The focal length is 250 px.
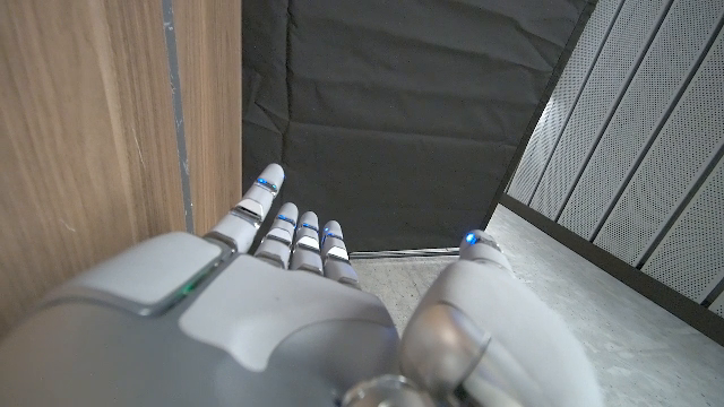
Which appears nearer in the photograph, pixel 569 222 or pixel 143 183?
pixel 143 183

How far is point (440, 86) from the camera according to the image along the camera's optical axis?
26.07 inches

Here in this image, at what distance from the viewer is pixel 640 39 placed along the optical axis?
1.090 m

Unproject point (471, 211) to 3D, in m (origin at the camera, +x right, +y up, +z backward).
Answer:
(0.416, -0.008, -0.915)

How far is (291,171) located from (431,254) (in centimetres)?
60.2

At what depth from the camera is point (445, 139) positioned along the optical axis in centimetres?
73.9

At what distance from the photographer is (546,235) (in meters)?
1.419

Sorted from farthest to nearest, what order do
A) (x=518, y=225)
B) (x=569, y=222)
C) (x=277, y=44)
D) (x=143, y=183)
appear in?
(x=518, y=225) → (x=569, y=222) → (x=277, y=44) → (x=143, y=183)

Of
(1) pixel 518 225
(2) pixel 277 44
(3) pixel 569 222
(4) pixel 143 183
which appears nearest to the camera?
(4) pixel 143 183

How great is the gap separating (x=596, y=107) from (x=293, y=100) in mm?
1498

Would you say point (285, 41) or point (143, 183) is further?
point (285, 41)

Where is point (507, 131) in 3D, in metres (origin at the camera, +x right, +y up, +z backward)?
(0.473, 0.226, -0.788)

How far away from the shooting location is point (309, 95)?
578 millimetres

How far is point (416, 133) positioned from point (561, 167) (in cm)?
117.2

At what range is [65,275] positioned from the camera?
134 millimetres

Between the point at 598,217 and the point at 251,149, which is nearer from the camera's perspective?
the point at 251,149

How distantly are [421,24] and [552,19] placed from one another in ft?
1.226

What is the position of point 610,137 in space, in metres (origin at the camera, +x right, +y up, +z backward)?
(1.188, 0.313, -1.177)

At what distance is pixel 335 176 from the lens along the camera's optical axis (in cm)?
68.8

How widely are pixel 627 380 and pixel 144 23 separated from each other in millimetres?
1092

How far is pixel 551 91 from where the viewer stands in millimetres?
763

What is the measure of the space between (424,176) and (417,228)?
18.3 centimetres

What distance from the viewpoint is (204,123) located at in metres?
0.299
